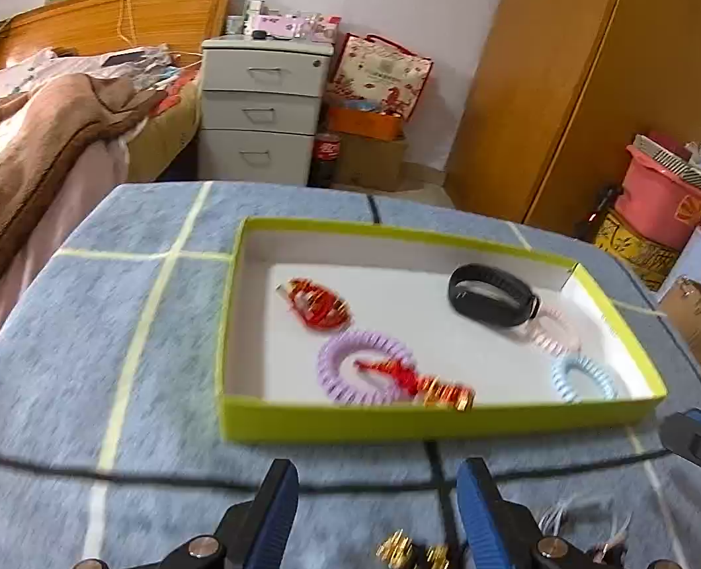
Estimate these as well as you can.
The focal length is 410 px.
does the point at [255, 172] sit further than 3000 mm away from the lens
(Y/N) N.
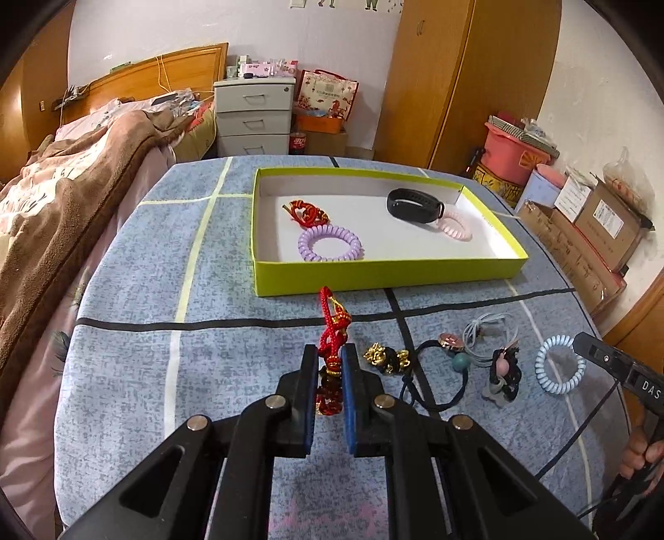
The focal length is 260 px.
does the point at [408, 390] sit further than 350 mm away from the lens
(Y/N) N.
